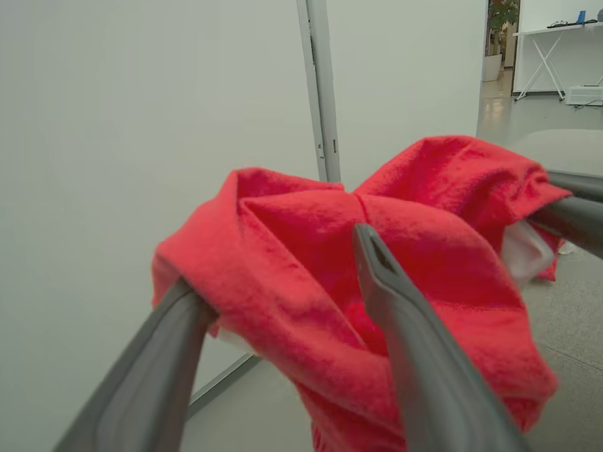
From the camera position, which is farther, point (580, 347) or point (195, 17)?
point (195, 17)

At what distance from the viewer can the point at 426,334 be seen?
0.07 metres

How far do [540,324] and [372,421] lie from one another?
0.42 meters

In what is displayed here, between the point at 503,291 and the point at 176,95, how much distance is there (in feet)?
1.69

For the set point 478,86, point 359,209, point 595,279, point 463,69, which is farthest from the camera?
point 478,86

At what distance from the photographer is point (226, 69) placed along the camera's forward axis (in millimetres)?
534

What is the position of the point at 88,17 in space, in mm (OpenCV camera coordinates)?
(-282, -278, 368)

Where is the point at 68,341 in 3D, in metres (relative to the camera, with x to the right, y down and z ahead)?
(-0.369, 0.185, 0.460)

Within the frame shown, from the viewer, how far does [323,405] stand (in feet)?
0.33

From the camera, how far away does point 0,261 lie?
37.5cm

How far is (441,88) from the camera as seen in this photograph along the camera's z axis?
1.08m

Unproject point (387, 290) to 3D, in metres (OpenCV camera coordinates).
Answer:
(0.023, 0.017, 0.081)

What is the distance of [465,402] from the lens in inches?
2.27

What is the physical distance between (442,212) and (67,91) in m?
0.48

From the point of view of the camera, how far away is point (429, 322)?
0.07 meters

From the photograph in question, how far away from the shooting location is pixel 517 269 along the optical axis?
0.518 ft

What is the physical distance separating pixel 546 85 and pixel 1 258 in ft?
14.40

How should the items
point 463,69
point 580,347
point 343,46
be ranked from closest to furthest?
point 580,347 < point 343,46 < point 463,69

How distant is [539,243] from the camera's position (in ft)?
0.50

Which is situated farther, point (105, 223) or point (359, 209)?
point (105, 223)

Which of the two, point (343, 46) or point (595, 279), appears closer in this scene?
point (595, 279)

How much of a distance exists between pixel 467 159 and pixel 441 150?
0.54 inches

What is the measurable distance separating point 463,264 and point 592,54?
13.615 ft
